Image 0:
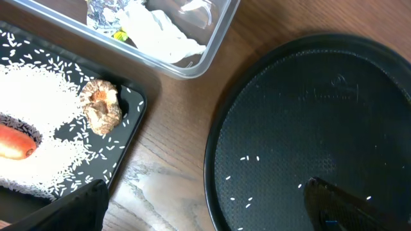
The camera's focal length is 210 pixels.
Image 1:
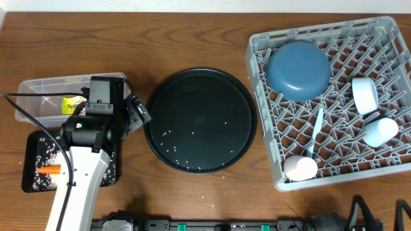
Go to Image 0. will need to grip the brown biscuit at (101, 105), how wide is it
0.040 m
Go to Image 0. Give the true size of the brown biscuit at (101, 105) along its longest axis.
0.066 m
